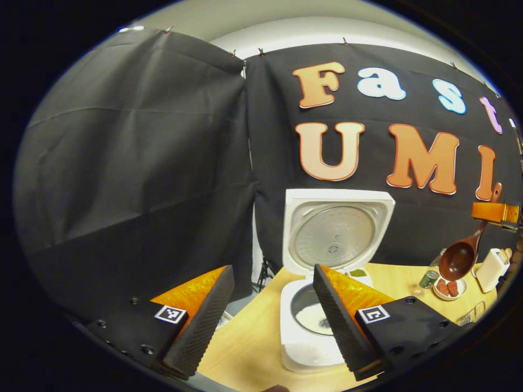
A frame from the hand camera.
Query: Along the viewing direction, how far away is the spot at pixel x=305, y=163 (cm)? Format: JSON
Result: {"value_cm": 83.4}
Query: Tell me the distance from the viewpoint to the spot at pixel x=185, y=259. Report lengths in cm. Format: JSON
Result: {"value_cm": 64.7}
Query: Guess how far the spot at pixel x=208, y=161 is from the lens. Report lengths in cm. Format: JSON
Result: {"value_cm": 73.3}
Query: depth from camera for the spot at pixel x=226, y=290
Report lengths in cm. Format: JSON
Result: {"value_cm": 12.5}
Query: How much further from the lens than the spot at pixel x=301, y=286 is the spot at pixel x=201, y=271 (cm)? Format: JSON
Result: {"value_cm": 35.5}
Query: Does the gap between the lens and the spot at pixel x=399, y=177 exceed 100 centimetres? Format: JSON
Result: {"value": false}
